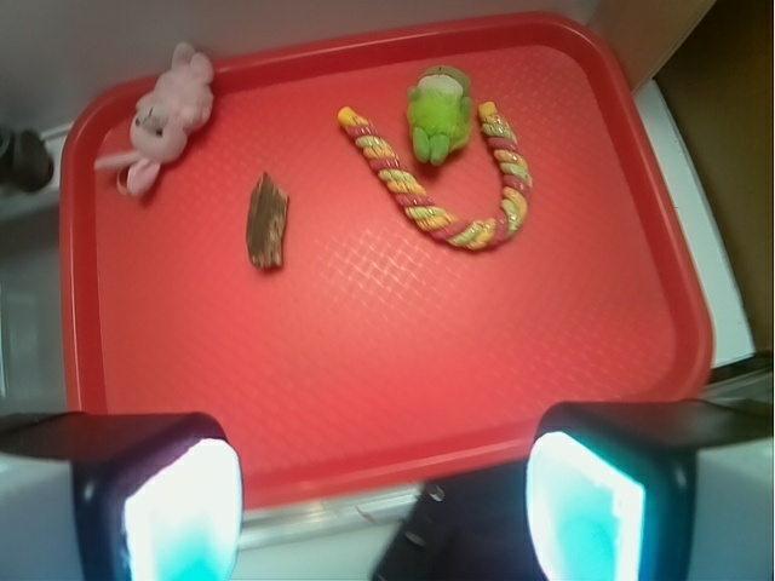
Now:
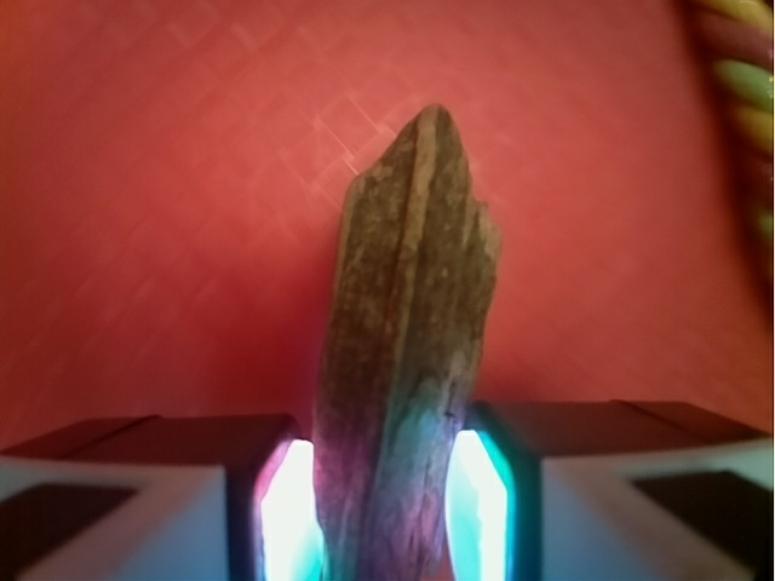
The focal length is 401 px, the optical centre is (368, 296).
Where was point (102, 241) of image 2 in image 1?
[202, 281]
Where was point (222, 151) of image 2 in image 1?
[232, 246]
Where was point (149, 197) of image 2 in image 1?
[214, 264]
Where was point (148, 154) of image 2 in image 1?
[211, 252]
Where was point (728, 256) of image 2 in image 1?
[407, 227]
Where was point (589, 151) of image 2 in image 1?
[341, 213]
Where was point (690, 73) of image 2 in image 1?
[371, 176]
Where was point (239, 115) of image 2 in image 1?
[235, 235]
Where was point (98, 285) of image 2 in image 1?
[202, 294]
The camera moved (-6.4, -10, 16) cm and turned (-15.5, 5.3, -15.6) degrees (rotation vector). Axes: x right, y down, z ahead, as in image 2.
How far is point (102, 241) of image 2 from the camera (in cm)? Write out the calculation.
Same point in image 1: (202, 281)
Lens distortion: too large to triangulate
Depth ≈ 8.0 cm
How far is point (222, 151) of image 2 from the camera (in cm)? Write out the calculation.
Same point in image 1: (232, 246)
Lens distortion: small
Corrected for the turn = (232, 246) rotated by (15.5, -5.3, 15.6) degrees = (212, 80)
Shift in y = 80 - 151 = -71 px
Pixels from centre = 80 - 296 = -216 px
Depth = (focal length * move down - pixels from centre * move ahead) / shift = (401 * (-10) - (-216) * 16) / (-71) = (-4010 - (-3456)) / (-71) = -554 / (-71) = 7.8 cm
